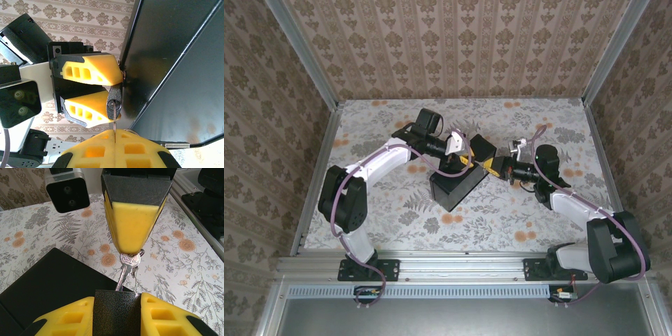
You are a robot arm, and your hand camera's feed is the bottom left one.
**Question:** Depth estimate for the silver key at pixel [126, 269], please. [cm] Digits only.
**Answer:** 10

